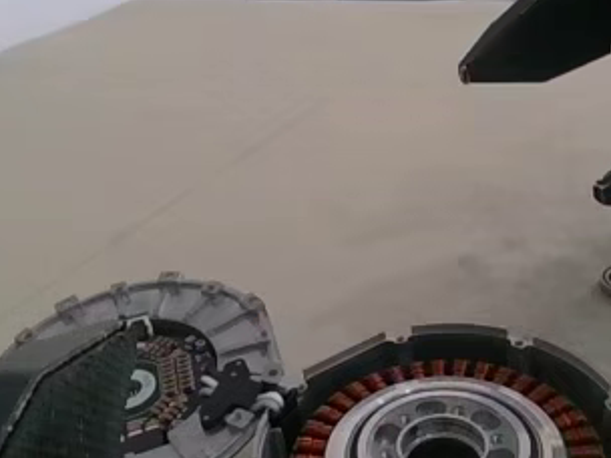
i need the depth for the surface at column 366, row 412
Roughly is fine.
204 millimeters.

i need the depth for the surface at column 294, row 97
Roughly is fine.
523 millimeters.

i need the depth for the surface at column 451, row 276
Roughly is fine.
304 millimeters.

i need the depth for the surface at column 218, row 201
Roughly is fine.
398 millimeters.

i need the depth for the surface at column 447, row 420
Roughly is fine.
196 millimeters.

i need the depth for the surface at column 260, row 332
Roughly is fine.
229 millimeters.

